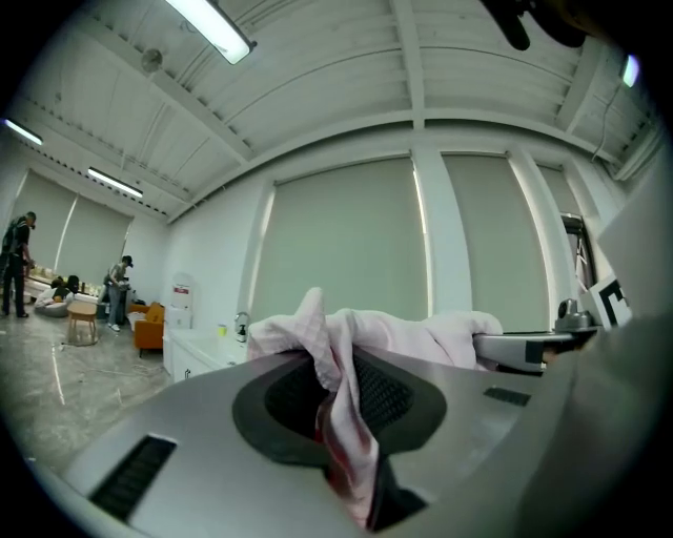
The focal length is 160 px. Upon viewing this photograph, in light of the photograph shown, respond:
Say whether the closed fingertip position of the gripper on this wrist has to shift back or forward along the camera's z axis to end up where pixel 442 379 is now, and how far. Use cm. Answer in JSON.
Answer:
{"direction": "back", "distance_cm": 5.7}

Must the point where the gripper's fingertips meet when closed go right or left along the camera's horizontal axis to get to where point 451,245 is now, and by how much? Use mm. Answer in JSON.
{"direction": "right", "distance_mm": 705}

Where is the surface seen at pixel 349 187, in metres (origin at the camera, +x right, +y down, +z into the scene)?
(0.135, -0.762, 1.367)

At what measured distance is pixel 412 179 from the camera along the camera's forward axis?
3.838 ft

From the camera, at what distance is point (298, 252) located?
55.02 inches

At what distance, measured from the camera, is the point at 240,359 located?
79.9cm

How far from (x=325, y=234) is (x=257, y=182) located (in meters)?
1.199

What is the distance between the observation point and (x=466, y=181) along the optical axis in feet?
3.238

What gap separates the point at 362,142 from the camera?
1.231m

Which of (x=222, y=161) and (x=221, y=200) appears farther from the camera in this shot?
(x=221, y=200)

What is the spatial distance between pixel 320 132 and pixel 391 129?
2.220ft

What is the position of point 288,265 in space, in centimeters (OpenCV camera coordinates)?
(-42.0, -4.0, 140.5)

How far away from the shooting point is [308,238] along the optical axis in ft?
4.572

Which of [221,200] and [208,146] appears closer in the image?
[208,146]

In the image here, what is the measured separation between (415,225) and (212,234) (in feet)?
7.728

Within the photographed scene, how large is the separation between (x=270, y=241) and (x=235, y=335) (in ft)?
3.185

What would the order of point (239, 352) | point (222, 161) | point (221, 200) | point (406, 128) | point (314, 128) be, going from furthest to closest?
point (221, 200), point (222, 161), point (314, 128), point (406, 128), point (239, 352)

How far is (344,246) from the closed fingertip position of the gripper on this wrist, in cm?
116.8

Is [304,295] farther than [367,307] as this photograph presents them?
Yes

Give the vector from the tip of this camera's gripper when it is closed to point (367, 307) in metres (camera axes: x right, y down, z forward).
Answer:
(0.220, 0.211, 0.973)

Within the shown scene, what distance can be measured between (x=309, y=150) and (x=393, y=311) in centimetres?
174.6

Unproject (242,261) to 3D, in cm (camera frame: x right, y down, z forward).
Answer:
(-90.5, -8.5, 142.3)

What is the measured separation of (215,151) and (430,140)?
8.130 ft

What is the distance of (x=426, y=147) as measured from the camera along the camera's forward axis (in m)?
1.041

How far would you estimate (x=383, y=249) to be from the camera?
1.135 metres

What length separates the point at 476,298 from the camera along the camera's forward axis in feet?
2.713

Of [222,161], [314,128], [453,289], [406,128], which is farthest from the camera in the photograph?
[222,161]
